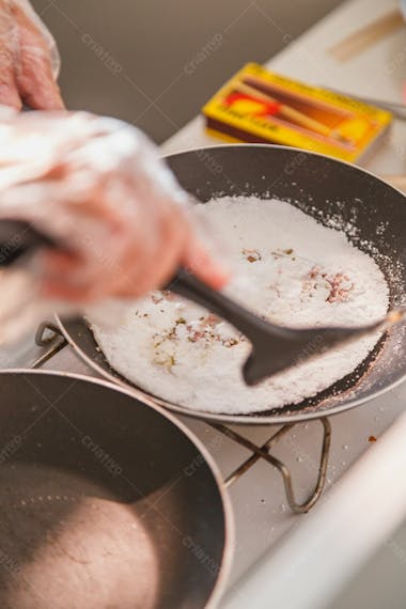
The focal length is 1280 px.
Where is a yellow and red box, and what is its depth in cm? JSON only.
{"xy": [294, 114], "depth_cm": 84.3}
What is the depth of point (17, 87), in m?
0.760
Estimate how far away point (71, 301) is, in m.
0.522
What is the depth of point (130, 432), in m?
0.648
